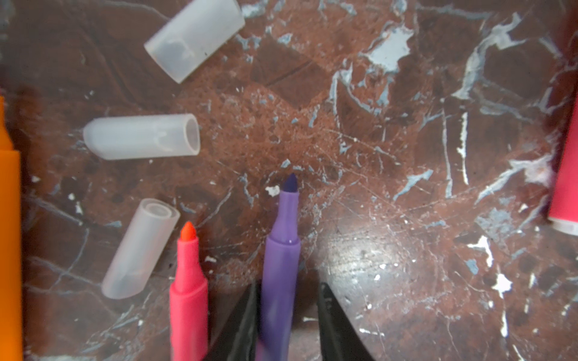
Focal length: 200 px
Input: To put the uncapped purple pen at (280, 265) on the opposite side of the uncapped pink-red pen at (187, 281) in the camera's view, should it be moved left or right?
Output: left
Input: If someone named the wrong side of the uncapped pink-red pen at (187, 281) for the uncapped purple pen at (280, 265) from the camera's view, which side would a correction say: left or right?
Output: right
